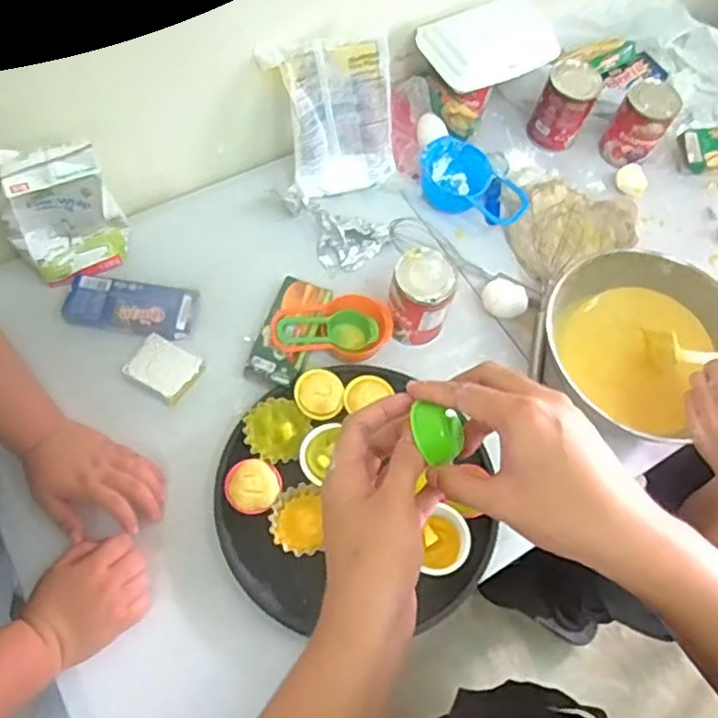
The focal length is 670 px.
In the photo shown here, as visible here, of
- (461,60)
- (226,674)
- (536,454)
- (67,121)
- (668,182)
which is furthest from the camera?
(668,182)

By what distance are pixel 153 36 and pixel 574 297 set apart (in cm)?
54.7

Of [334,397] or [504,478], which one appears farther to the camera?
[334,397]

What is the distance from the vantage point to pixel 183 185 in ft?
2.66

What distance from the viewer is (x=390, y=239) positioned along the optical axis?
0.83 metres

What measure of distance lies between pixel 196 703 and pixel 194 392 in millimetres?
303

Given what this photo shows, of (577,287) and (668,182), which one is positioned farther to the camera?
(668,182)

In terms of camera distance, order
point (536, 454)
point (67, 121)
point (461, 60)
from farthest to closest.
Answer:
point (461, 60)
point (67, 121)
point (536, 454)

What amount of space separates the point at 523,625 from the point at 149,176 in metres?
1.00

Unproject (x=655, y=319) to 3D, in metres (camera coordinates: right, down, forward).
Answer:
(0.338, -0.046, 0.765)

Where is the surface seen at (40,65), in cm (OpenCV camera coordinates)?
(-31.7, -29.3, 66.7)

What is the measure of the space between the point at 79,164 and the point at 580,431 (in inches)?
20.38

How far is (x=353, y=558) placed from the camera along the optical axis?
1.111ft

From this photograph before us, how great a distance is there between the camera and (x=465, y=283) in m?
0.82

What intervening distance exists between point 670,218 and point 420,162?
13.43 inches

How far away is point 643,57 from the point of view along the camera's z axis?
0.97 meters

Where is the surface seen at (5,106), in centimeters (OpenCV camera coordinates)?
(-35.0, -24.9, 66.2)

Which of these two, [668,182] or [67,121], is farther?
[668,182]

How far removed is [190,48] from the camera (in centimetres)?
73.7

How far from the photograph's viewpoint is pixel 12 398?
0.60m

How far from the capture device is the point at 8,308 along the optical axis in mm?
728

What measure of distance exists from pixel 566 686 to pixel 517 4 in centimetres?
109.7

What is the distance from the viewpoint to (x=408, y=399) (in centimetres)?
40.3
